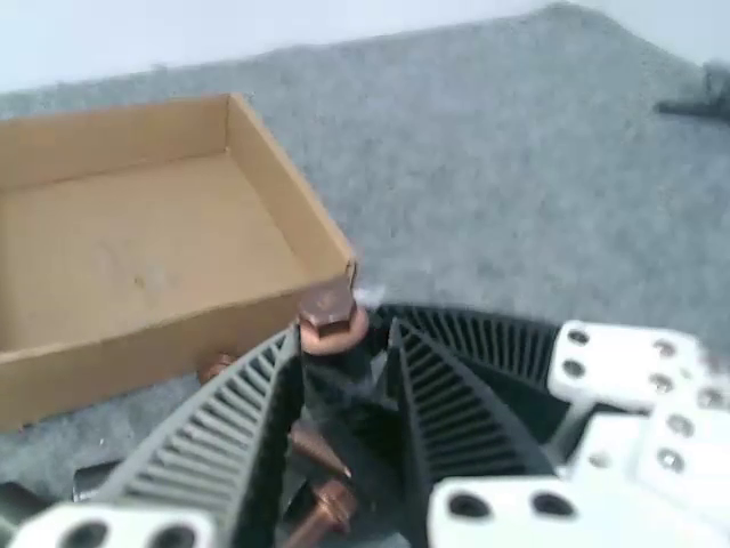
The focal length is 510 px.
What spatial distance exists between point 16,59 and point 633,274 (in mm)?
479

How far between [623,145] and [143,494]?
46.2cm

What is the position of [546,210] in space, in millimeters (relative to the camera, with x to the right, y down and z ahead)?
(131, -48, 370)

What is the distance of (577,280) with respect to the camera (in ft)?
1.06

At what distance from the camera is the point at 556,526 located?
2.68 inches

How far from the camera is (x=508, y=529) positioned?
6.8cm

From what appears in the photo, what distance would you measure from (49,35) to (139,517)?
1.483 ft

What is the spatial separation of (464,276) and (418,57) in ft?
0.96

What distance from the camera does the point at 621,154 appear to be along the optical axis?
16.79 inches

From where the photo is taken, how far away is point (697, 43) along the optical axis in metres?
0.56

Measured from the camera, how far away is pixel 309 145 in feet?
1.30

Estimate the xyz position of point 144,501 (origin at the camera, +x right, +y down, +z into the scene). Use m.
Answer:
(-0.032, 0.033, 0.076)

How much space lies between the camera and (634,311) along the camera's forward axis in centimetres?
30.9

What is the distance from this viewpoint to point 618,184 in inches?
15.68

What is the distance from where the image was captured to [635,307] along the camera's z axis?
1.023 ft

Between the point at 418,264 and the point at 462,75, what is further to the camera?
the point at 462,75

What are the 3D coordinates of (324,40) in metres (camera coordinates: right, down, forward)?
(-0.040, -0.236, 0.513)

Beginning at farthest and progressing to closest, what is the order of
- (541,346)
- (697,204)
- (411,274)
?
(697,204) → (411,274) → (541,346)

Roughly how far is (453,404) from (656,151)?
0.43 metres

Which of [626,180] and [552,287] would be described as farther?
[626,180]

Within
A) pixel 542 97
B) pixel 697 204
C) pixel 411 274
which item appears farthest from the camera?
pixel 542 97

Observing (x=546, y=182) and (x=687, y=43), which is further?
(x=687, y=43)

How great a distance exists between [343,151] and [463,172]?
93 mm
